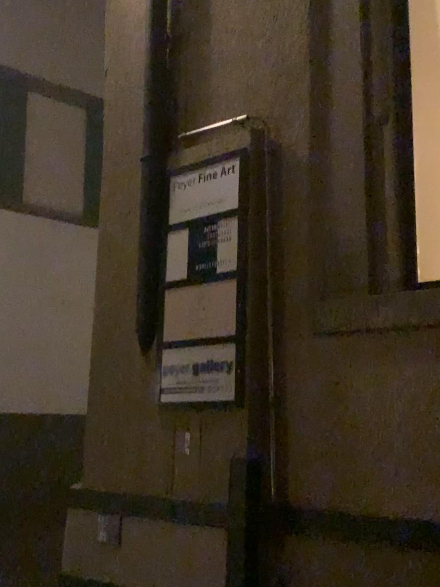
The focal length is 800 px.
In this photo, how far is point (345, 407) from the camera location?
9.12 ft

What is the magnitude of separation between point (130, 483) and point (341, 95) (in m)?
1.72

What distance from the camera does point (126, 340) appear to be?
337 cm

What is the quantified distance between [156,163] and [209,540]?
1.62m

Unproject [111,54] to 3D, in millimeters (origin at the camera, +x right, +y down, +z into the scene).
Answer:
(-503, -1114, 3707)

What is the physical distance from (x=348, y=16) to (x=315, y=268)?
38.0 inches

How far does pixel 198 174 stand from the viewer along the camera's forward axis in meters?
3.25

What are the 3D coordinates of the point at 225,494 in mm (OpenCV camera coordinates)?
(16, 719, 2888)

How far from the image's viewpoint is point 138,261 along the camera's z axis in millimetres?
3464

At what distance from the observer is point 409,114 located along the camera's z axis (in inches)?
127

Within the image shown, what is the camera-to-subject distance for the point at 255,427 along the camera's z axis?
9.43 feet

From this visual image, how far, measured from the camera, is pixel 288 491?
9.38 ft

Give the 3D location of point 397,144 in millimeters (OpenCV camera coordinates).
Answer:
(659, -553, 3018)

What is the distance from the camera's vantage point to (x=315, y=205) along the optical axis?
2.99m

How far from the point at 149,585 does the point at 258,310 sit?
1.12 meters

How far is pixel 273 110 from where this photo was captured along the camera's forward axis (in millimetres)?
3139
